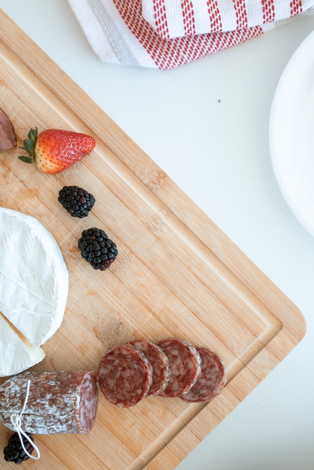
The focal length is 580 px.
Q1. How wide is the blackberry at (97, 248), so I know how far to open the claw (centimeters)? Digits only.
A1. 2.3

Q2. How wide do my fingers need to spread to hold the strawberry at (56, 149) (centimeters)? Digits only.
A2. 3.1

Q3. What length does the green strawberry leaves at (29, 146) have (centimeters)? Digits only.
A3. 2.6

